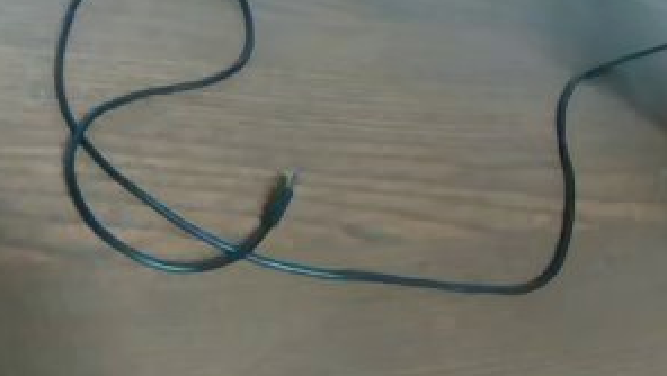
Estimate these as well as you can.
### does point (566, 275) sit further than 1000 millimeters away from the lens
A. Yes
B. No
B. No

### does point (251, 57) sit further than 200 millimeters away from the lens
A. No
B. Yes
B. Yes

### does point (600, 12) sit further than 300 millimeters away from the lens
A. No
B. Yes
B. Yes

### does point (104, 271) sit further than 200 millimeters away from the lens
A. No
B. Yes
B. Yes

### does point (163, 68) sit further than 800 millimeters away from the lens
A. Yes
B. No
B. No

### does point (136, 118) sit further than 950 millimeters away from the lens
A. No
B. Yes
A. No

